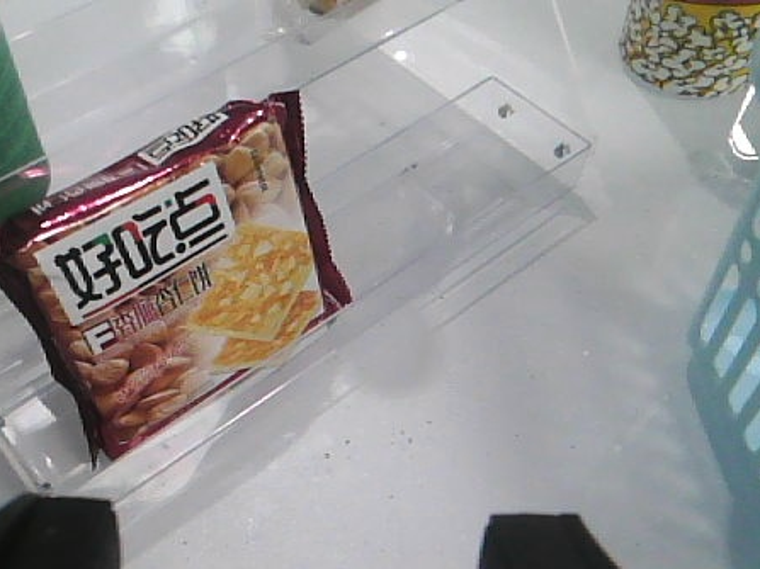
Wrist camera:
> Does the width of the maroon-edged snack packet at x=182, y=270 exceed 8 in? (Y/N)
N.
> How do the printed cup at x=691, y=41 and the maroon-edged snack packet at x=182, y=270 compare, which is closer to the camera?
That would be the maroon-edged snack packet.
